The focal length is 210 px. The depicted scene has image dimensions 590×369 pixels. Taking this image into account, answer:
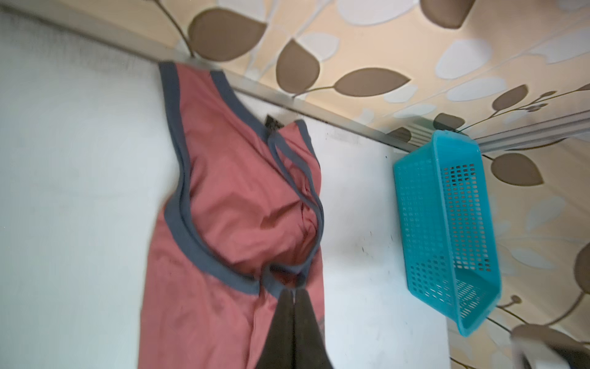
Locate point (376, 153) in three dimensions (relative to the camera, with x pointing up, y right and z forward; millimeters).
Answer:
(64, 182, 453)

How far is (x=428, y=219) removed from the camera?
1.326 feet

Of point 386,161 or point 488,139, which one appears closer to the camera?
point 386,161

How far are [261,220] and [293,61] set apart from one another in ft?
0.687

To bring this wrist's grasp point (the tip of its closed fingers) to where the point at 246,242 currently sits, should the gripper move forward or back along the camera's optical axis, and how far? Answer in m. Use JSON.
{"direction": "forward", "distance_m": 0.175}

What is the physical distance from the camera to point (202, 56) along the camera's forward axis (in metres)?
0.271

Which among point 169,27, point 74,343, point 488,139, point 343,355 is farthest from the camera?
point 488,139

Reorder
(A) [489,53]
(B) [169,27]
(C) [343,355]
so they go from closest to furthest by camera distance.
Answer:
(B) [169,27] → (A) [489,53] → (C) [343,355]

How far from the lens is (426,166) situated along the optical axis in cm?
40.8

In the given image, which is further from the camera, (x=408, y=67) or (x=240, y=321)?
(x=408, y=67)

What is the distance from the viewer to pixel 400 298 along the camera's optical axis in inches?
17.30

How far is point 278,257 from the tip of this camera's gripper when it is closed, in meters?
0.202

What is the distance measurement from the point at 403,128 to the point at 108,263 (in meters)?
0.545

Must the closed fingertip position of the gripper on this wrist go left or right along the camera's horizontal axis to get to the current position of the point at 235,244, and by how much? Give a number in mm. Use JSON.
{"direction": "left", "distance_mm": 73}

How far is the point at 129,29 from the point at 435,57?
1.246 feet

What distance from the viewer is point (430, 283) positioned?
0.398 meters

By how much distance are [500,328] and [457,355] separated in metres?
0.134

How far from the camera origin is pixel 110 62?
0.212 meters

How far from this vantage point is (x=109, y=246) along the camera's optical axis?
7.71 inches

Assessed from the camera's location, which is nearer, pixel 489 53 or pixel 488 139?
pixel 489 53

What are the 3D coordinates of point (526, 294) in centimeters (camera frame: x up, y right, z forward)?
(-23.4, 52.8, 46.7)

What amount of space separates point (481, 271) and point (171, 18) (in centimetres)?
74.2

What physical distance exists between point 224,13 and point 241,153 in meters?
0.144

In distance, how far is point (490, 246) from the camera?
489mm

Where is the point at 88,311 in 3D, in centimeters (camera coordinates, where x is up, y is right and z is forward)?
(-10.6, -18.4, 18.3)

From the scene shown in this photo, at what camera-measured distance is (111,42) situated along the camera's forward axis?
221mm

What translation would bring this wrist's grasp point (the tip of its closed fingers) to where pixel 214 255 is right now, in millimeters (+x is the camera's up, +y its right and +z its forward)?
(-27, -93, 147)
